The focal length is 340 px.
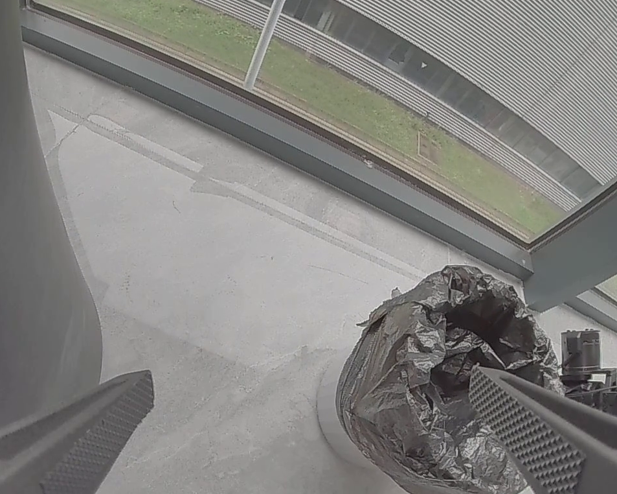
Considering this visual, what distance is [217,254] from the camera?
504 millimetres

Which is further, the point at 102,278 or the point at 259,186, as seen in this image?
the point at 259,186

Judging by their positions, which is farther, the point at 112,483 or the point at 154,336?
the point at 154,336

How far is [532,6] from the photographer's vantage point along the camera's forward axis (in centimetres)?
37.9

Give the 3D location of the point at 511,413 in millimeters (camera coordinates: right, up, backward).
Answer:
(53, -45, -78)

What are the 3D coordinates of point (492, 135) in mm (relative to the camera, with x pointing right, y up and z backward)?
(359, 209, -581)

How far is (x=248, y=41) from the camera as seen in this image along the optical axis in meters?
0.533

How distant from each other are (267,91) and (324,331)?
45.4 cm

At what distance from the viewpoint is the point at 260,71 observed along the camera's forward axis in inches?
22.78

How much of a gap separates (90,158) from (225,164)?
235 mm

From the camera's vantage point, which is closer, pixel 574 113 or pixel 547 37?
pixel 547 37

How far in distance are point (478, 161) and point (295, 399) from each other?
560 mm

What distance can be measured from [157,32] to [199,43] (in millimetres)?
94

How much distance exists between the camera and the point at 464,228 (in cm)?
71.7

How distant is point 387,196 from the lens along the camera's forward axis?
2.194ft

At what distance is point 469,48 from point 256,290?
0.519 metres

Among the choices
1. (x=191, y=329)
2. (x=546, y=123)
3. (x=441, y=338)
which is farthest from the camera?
(x=546, y=123)

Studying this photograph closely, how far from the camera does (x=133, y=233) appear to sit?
46.4 centimetres

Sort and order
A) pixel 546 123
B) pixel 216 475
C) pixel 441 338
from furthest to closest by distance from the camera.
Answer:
pixel 546 123, pixel 216 475, pixel 441 338

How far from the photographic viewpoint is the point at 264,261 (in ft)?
1.746

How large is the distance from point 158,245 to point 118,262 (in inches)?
2.53

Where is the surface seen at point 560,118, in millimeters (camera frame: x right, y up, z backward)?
(477, 230, -512)

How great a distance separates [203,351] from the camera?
1.410 ft
